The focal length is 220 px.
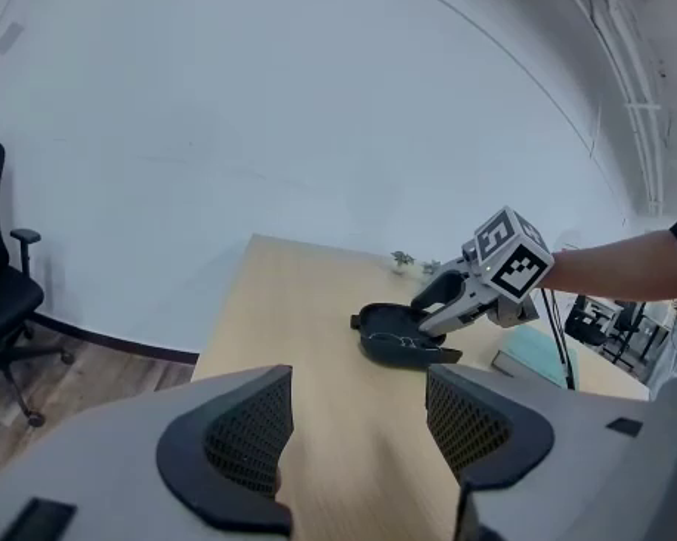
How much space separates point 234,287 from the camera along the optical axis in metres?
0.432

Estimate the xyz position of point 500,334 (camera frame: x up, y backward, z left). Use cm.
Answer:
(-17.2, -47.6, -40.6)

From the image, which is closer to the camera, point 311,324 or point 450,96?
point 311,324

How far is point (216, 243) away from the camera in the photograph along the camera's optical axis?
855 mm

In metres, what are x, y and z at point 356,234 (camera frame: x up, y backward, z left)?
(0.161, -0.978, -0.081)

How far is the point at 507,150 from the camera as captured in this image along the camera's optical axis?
3.301 ft

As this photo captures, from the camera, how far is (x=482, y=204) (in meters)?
1.097

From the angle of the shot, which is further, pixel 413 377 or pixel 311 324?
pixel 311 324

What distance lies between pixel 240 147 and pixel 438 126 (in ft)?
2.908

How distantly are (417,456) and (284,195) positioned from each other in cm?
87.2

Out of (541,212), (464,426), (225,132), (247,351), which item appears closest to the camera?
(464,426)

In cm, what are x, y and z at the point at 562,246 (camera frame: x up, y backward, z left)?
(18.4, -142.0, -197.9)

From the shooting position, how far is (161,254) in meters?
0.820

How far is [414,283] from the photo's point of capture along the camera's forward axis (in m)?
0.730

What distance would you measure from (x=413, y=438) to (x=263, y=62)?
1.120 meters

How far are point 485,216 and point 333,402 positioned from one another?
1334mm

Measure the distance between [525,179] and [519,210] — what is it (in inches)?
8.56

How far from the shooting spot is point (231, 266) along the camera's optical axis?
2.964 ft

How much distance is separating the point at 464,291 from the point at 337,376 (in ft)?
0.662

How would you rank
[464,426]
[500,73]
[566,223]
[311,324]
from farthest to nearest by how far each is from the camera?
[566,223], [500,73], [311,324], [464,426]

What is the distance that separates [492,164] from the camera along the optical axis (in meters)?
1.018

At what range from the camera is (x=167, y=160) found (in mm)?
692

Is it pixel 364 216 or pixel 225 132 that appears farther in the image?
pixel 364 216
